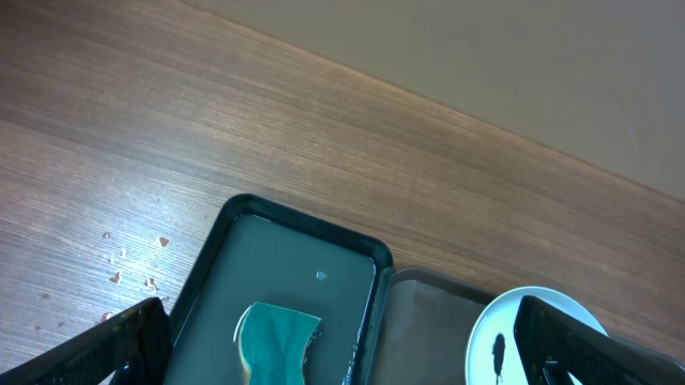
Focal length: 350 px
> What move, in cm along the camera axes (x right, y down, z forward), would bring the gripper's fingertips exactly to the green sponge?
[-6.1, 9.3, 23.0]
